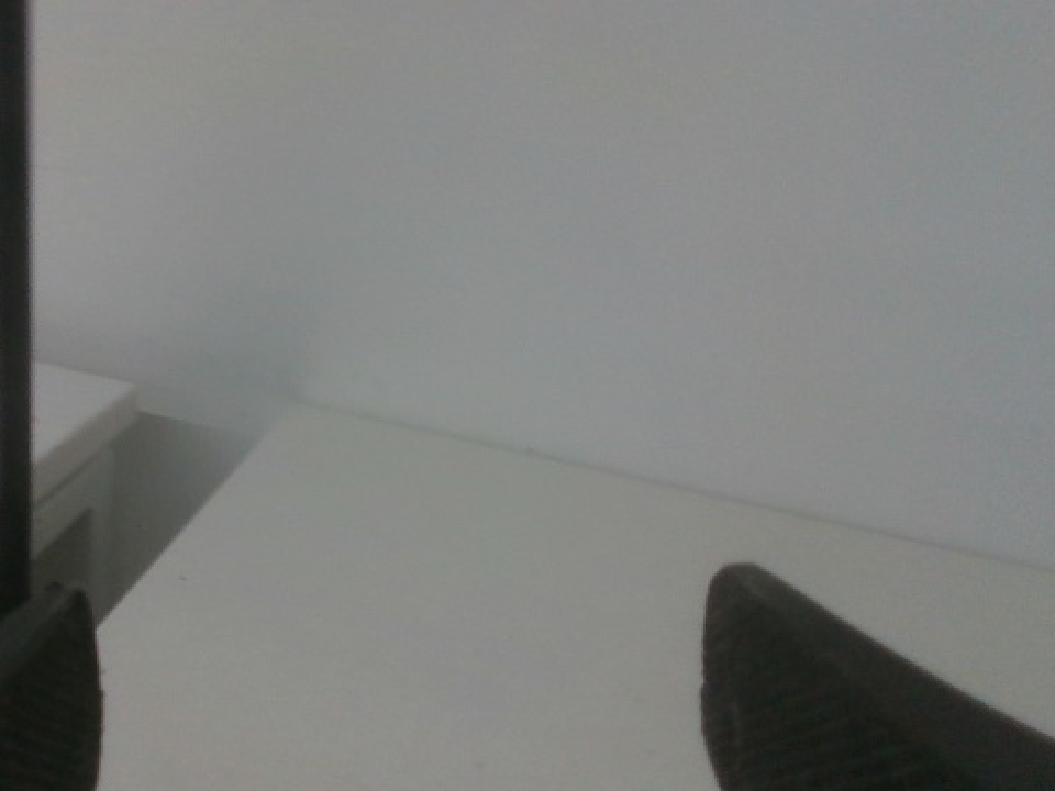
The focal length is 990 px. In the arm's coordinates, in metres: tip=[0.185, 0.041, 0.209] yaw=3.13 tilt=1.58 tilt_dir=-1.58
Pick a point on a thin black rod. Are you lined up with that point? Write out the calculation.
Thin black rod: at (7, 308)
Going straight down, the gripper lands: below the image
Error right in the image ≈ -0.163 m
Error up in the image ≈ 0.345 m
Image right, in the arm's axes = (cos(yaw), sin(yaw)) = (cos(3.13), sin(3.13)) = (-1.000, 0.012)
Image up, in the arm's axes = (-sin(yaw), cos(yaw)) = (-0.012, -1.000)
Move = error right × image right + error up × image up = -0.163 × (-1.000, 0.012) + 0.345 × (-0.012, -1.000) = (0.159, -0.347) m
Target = tip + move = (0.185, 0.041) + (0.159, -0.347) = (0.344, -0.306) m
Length of the move = √(0.159² + (-0.347)²) = 0.382 m
Lined up (within 0.02 m)? 0.382 ≥ 0.02, so no
